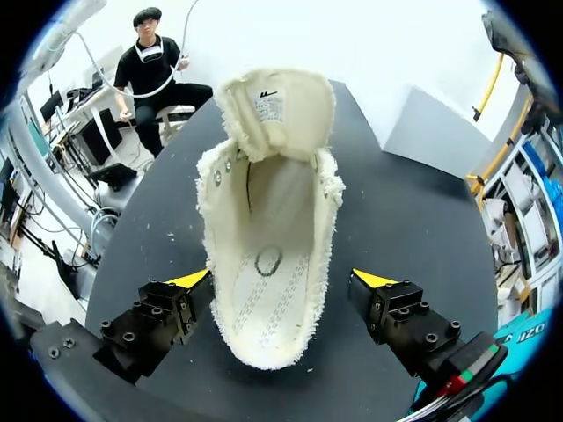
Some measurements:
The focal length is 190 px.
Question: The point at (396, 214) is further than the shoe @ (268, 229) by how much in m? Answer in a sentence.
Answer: From the viewpoint, the point at (396, 214) is farther than the shoe @ (268, 229) by approximately 0.036 metres.

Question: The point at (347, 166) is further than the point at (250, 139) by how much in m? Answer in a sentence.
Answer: From the viewpoint, the point at (347, 166) is farther than the point at (250, 139) by approximately 0.118 metres.

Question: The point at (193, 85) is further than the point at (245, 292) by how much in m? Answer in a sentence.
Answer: From the viewpoint, the point at (193, 85) is farther than the point at (245, 292) by approximately 0.871 metres.

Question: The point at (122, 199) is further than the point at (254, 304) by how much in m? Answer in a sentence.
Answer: From the viewpoint, the point at (122, 199) is farther than the point at (254, 304) by approximately 0.551 metres.

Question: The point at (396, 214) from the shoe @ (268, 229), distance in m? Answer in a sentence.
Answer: The distance separating the point at (396, 214) and the shoe @ (268, 229) is roughly 0.173 metres.

